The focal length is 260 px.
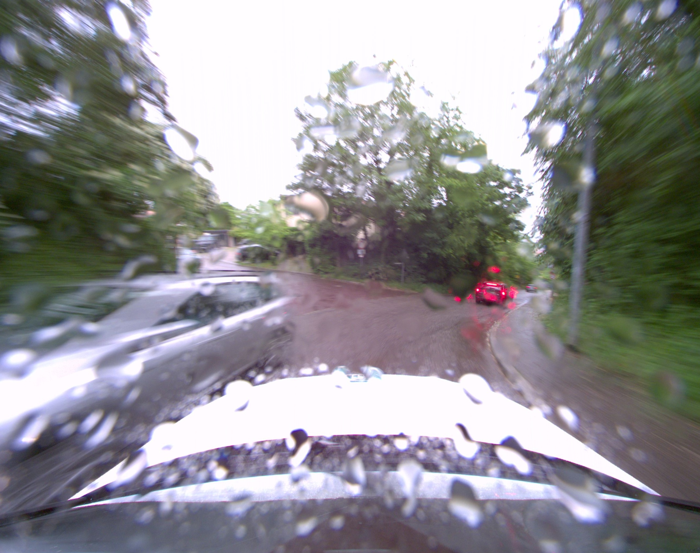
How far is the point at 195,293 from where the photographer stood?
2.78 m

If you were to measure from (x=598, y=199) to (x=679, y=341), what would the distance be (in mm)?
4806

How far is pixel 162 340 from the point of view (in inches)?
92.9

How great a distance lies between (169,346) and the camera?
2.32 meters

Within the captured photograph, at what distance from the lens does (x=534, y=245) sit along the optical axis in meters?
11.8

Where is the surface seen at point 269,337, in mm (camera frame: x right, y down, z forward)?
(-1221, 888, 3763)

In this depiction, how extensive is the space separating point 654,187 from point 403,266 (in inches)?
586

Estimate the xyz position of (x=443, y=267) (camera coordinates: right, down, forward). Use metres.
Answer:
(7.72, -0.67, 22.92)

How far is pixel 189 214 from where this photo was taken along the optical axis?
28.9ft

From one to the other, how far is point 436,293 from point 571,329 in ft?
51.2

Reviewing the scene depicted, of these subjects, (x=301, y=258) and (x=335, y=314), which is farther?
(x=301, y=258)

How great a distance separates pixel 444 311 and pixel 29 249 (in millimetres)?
12772

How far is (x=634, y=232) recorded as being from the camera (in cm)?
443

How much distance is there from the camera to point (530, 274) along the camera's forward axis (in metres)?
71.2

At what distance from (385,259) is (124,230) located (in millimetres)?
14168

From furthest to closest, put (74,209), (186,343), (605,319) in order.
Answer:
(74,209) → (605,319) → (186,343)

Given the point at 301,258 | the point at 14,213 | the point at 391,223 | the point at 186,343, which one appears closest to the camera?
the point at 186,343

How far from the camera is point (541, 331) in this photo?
690cm

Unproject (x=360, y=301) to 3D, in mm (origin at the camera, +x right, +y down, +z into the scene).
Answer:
(237, 1207, 11949)

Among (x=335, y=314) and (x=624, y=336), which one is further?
(x=335, y=314)

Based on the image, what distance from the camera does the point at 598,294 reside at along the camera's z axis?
657 cm

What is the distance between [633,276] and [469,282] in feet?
87.8

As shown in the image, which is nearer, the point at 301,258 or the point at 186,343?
the point at 186,343
